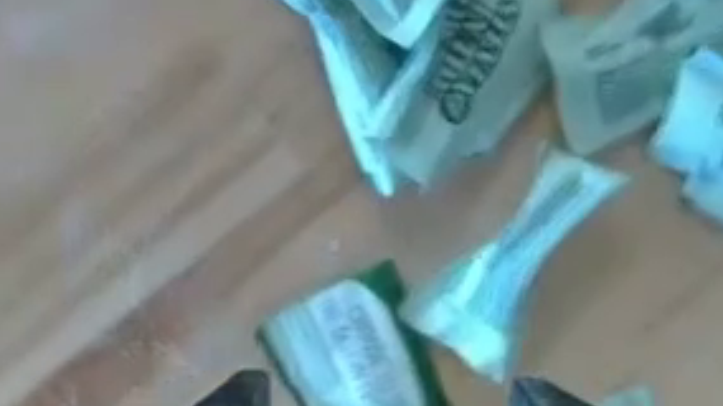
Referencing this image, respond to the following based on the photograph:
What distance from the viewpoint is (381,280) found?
204mm

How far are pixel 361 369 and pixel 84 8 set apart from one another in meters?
0.107

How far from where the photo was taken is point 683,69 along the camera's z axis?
21.2 centimetres

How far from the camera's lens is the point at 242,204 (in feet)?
0.651

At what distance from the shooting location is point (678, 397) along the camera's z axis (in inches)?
8.75

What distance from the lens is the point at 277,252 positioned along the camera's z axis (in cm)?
20.0

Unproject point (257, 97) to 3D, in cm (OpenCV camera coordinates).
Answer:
(-2.5, -2.5, 19.8)

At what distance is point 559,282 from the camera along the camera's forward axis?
0.704ft

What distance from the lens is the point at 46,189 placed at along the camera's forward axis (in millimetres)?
190

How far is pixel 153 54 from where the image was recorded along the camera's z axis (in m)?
0.194

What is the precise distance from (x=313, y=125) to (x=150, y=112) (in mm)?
39

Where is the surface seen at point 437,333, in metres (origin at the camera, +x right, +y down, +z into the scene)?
(0.019, 0.033, 0.205)

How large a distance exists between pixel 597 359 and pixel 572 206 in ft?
0.154

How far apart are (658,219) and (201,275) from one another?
11.9 cm

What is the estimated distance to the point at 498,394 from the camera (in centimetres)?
21.3

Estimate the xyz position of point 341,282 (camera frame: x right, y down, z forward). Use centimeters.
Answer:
(-0.5, 2.0, 20.1)

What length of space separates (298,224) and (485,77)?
0.185 ft
